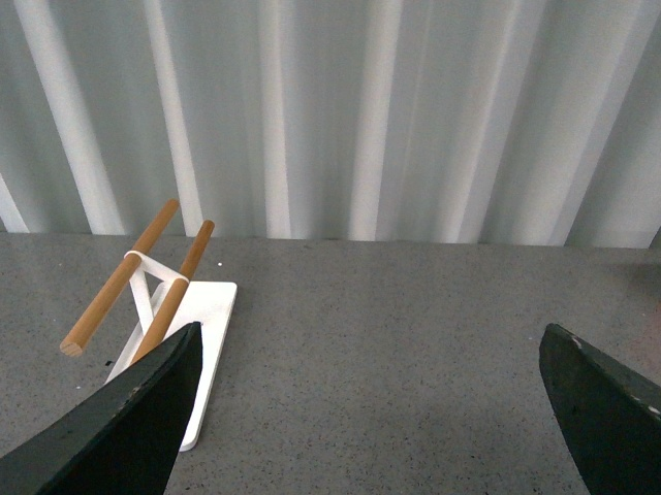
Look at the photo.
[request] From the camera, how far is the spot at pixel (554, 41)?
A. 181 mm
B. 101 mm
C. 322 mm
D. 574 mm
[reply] D
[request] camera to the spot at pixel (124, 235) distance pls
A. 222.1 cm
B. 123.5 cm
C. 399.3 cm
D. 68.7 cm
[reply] D
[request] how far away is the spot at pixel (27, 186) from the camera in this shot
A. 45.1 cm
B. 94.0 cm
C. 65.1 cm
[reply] C
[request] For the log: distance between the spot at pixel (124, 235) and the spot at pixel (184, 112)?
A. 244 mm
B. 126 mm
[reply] A
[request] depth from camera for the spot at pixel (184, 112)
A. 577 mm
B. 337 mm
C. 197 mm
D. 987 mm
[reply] A
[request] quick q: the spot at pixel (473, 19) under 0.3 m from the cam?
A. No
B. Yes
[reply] A
